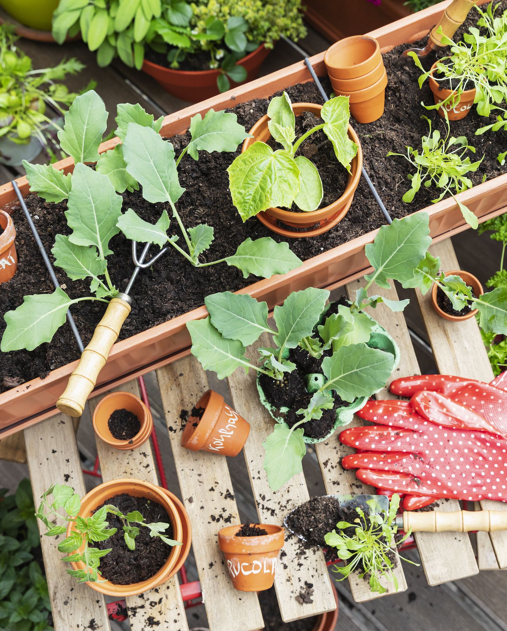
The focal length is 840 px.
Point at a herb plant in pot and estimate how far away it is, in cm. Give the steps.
Position in the image: (119, 534)
Opposite edges: (36, 514), (187, 551)
Span in pixels = sqrt((187 - 36)^2 + (551 - 514)^2) = 155 px
True span ≈ 15.8 cm
Depth = focal length * true span / span in pixels = 840 * 15.8 / 155 = 85.6 cm
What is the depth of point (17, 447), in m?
1.001
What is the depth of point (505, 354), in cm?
95.0
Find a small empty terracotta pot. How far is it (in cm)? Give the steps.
Position in the image: (215, 427)
Opposite edges: (190, 416), (245, 442)
Span in pixels = sqrt((245 - 190)^2 + (442 - 416)^2) = 61 px
True span ≈ 6.3 cm
Depth = focal length * true span / span in pixels = 840 * 6.3 / 61 = 86.8 cm
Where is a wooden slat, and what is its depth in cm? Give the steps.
Position in the image: (279, 503)
Opposite edges: (246, 351), (310, 614)
Span in pixels = sqrt((310 - 246)^2 + (614 - 351)^2) = 271 px
True span ≈ 28.6 cm
Depth = focal length * true span / span in pixels = 840 * 28.6 / 271 = 88.6 cm
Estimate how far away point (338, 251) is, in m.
0.841
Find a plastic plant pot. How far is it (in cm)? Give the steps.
Position in the image: (314, 216)
Opposite edges: (294, 103), (316, 235)
Span in pixels = sqrt((316 - 294)^2 + (235 - 103)^2) = 134 px
True span ≈ 13.6 cm
Depth = focal length * true span / span in pixels = 840 * 13.6 / 134 = 85.3 cm
